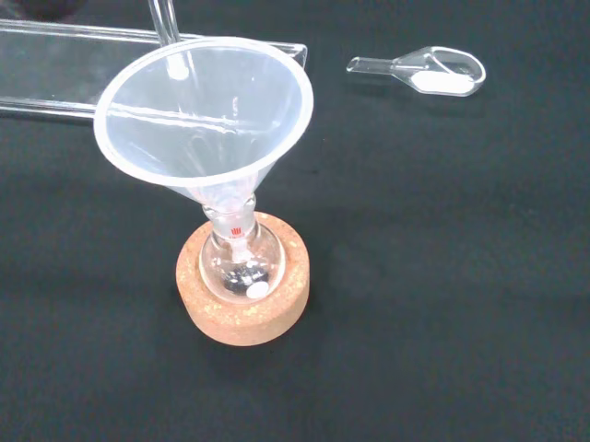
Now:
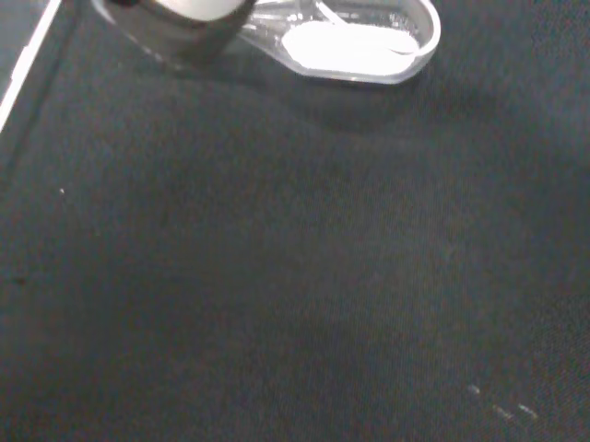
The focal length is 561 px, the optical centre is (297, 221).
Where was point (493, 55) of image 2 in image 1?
[509, 85]
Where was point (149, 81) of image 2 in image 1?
[350, 97]
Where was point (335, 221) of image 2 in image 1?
[446, 150]
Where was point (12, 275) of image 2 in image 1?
[308, 172]
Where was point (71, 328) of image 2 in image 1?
[340, 190]
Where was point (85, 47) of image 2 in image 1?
[316, 83]
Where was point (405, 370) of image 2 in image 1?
[484, 202]
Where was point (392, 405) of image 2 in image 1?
[481, 213]
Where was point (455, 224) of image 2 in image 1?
[499, 150]
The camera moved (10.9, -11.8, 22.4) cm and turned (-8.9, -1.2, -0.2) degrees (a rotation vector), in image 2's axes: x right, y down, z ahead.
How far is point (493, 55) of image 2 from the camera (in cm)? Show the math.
Match in image 1: (509, 85)
Lens distortion: small
Corrected for the turn = (509, 85) rotated by (8.9, 1.2, 0.2) degrees = (535, -12)
Shift in y = -12 - 55 = -67 px
Pixels from centre = -12 - 221 = -233 px
Depth = (focal length * move down - pixels from centre * move ahead) / shift = (561 * (-11.8) - (-233) * 22.4) / (-67) = (-6619.8 - (-5219.2)) / (-67) = -1400.6 / (-67) = 20.9 cm
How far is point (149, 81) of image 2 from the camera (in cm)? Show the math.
Match in image 1: (350, 97)
Lens distortion: small
Corrected for the turn = (350, 97) rotated by (8.9, 1.2, 0.2) degrees = (365, 1)
Shift in x = 365 - 149 = 216 px
Pixels from centre = 365 - 297 = 68 px
Depth = (focal length * move right - pixels from centre * move ahead) / shift = (561 * 10.9 - 68 * 22.4) / 216 = (6114.9 - 1523.2) / 216 = 4591.7 / 216 = 21.3 cm
